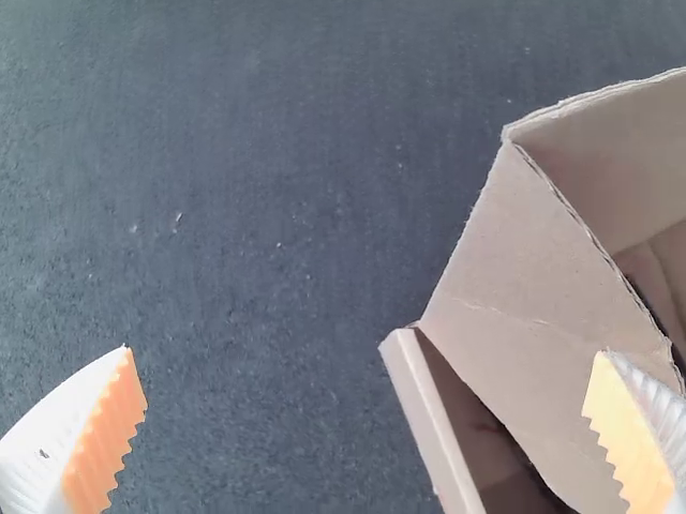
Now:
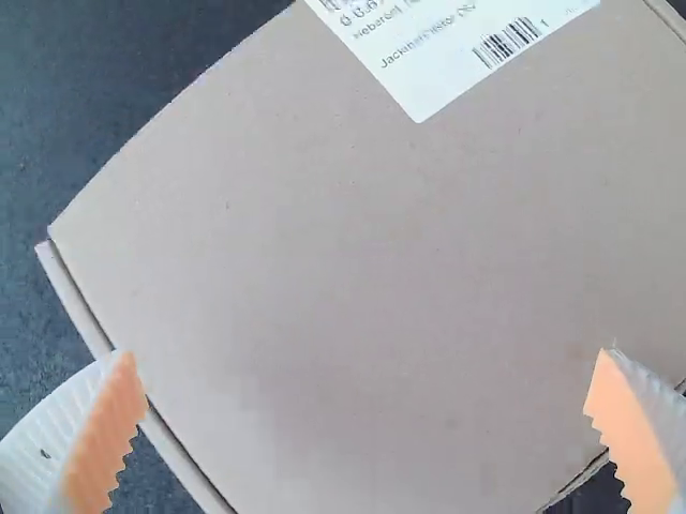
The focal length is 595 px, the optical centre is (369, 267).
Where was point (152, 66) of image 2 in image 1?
[389, 156]
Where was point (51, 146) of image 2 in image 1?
[267, 181]
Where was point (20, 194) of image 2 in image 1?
[219, 211]
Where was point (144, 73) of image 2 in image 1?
[380, 158]
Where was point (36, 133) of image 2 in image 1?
[249, 159]
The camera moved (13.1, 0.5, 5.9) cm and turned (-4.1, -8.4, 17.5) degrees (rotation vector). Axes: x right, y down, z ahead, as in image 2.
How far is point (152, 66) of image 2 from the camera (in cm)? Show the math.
Same point in image 1: (389, 156)
Lens distortion: too large to triangulate
Depth ~ 23.9 cm
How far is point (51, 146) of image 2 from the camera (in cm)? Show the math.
Same point in image 1: (267, 181)
Lens distortion: too large to triangulate
Depth ~ 24.3 cm
